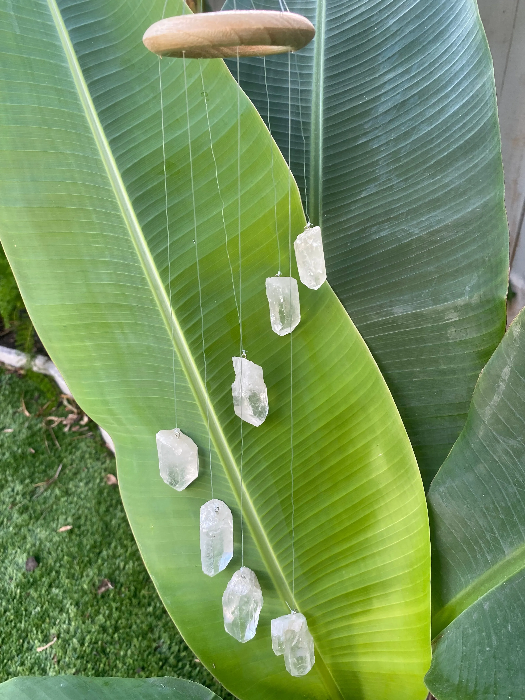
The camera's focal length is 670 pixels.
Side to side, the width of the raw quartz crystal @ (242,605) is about 2.7 cm.
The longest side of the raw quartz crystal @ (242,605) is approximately 5.1 cm.
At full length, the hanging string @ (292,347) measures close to 38.0 cm.
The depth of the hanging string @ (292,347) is 45.6 cm.
